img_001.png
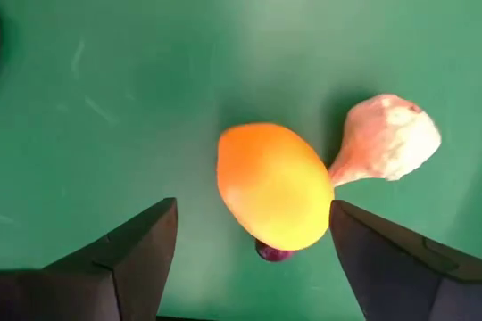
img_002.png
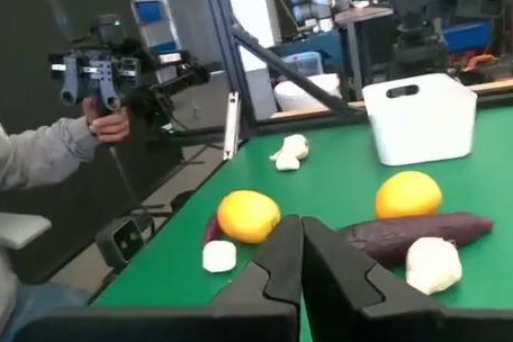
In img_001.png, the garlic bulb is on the right.
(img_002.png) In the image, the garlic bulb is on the right.
